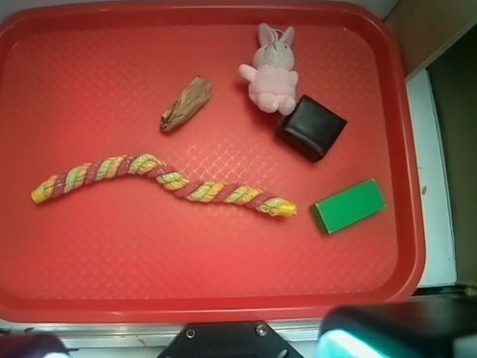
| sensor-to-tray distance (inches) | 12 |
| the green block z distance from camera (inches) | 11 |
